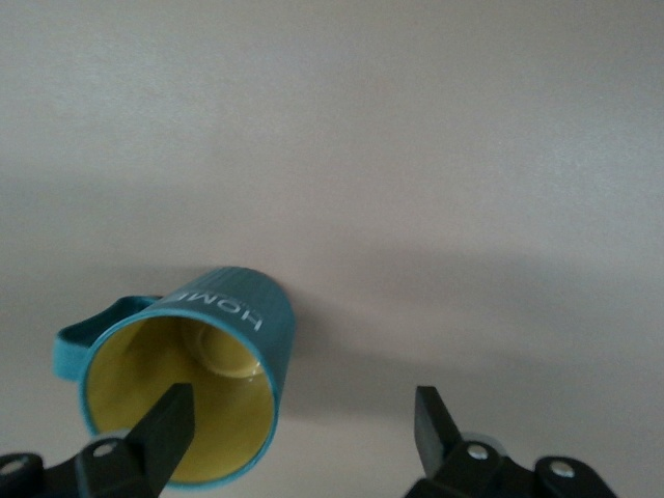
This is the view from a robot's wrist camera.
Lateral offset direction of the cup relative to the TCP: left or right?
Left

